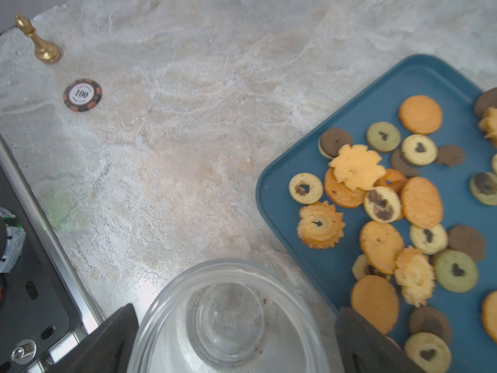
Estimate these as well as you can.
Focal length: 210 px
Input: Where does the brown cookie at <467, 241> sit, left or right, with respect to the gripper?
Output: I'm going with right.
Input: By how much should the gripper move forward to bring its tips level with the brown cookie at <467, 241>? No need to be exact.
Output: That'd be 4 in.
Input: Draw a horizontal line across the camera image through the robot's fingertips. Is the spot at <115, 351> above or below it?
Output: In the camera image, the spot at <115, 351> is below the robot's fingertips.
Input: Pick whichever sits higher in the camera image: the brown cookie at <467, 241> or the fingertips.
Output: In the camera image, the brown cookie at <467, 241> appears higher than the fingertips.
